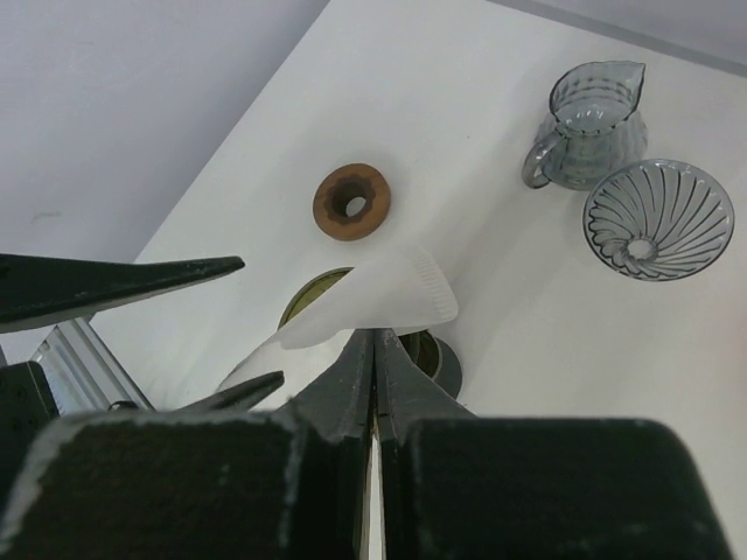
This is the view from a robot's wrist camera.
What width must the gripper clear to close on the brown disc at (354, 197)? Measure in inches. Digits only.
3.8
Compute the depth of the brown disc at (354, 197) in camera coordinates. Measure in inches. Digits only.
22.9
